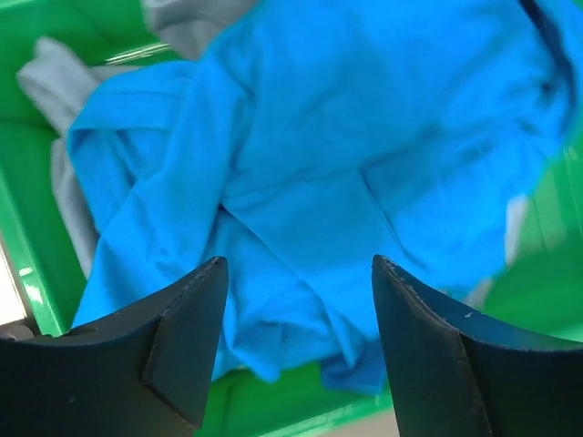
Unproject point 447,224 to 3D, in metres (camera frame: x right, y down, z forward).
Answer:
(0.078, 0.003, 0.182)

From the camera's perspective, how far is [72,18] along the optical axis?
175 millimetres

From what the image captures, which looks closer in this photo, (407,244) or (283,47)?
(283,47)

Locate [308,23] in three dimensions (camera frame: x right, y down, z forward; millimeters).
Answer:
(6, -90, 162)

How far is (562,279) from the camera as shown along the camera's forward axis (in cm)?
22.6

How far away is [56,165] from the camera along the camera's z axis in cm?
18.6

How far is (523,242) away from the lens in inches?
9.09

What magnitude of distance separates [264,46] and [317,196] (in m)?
0.07

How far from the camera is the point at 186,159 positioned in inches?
6.33

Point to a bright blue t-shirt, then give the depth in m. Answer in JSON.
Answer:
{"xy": [318, 164], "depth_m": 0.170}

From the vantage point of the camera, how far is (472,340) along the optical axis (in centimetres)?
6.3

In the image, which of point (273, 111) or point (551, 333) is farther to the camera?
point (551, 333)

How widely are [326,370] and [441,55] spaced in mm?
171

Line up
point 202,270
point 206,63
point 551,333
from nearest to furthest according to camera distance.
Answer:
point 202,270 < point 206,63 < point 551,333

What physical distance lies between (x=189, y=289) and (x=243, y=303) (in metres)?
0.09

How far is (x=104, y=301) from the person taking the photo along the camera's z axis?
17.2 centimetres

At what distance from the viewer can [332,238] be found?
0.596ft

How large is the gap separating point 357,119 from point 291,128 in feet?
0.10
